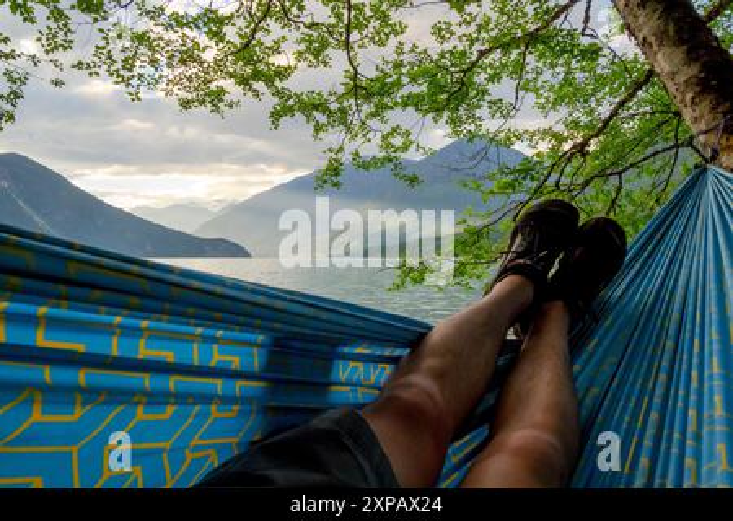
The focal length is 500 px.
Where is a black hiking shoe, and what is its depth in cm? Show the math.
Pixel: (538, 248)
Edge pixels: (515, 332), (557, 199)
Span in the image = √((557 − 515)² + (332 − 199)²) = 139 px
Actual span ≈ 30.1 cm
Distance = focal length × actual span ÷ span in the image = 500 × 30.1 ÷ 139 = 108.3 cm
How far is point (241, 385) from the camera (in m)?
0.602
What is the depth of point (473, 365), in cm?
65.6
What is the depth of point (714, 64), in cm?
88.8
